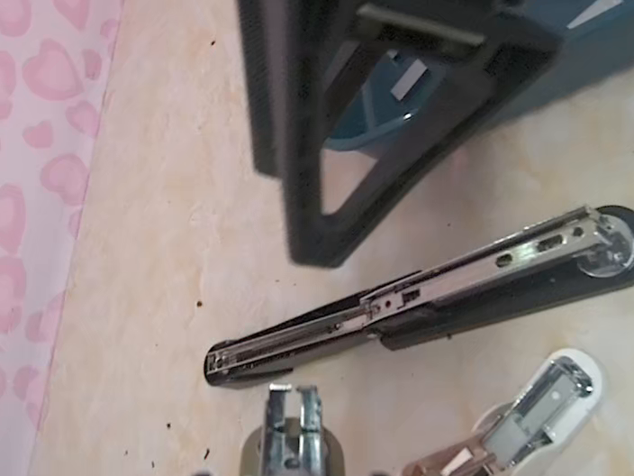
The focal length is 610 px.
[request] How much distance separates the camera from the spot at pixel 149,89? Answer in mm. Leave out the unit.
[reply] 648
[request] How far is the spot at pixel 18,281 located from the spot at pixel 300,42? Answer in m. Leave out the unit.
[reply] 0.633
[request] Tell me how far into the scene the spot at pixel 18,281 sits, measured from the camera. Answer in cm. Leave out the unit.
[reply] 65.6
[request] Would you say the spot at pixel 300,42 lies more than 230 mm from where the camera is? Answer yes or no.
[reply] no
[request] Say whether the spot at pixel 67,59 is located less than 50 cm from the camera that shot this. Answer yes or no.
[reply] no
